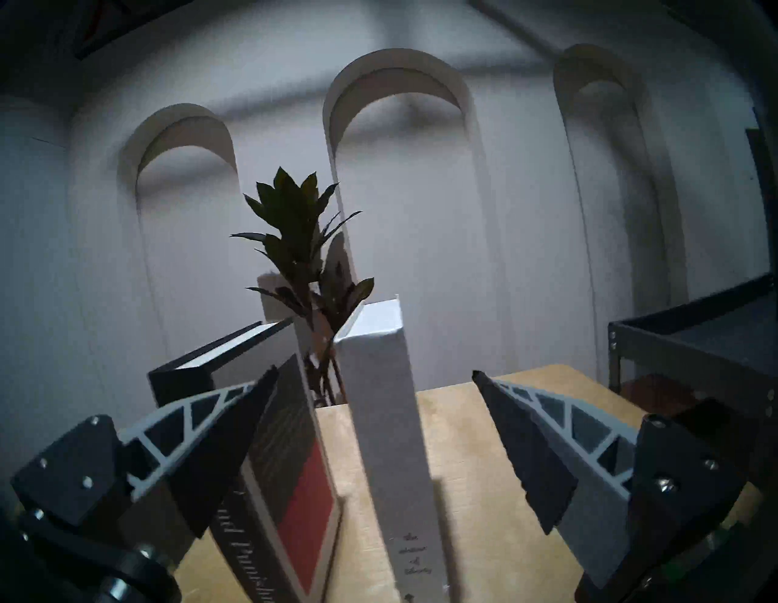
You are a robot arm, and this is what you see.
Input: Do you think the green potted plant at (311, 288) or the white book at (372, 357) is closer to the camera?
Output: The white book.
